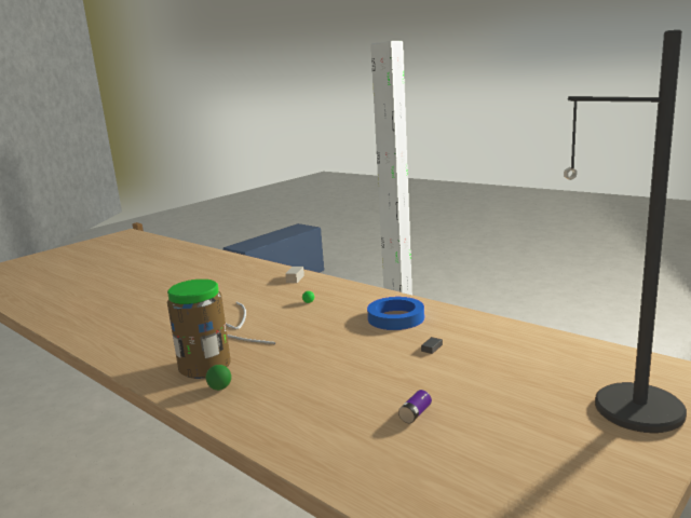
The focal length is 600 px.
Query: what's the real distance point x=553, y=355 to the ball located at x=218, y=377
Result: 53.3 centimetres
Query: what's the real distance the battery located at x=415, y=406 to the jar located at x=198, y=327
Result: 36.4 centimetres
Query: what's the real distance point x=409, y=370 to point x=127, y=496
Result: 128.9 centimetres
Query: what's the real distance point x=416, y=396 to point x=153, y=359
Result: 49.1 centimetres
